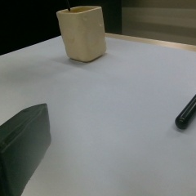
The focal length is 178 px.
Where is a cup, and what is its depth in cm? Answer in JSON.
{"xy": [82, 33], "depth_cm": 37.1}
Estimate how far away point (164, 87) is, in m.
0.302
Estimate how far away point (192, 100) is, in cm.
23.9
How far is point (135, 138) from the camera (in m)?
0.214
